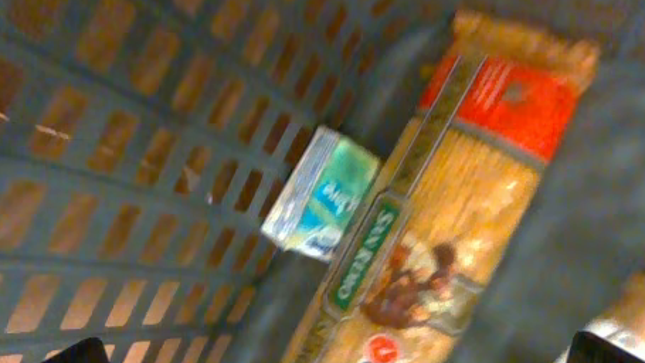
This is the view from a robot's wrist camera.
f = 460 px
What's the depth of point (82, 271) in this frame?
21 centimetres
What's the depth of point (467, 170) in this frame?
27 centimetres
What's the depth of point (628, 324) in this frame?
20 centimetres
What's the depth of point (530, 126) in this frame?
26 centimetres
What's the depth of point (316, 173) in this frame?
28 centimetres
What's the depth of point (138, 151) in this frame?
20 centimetres
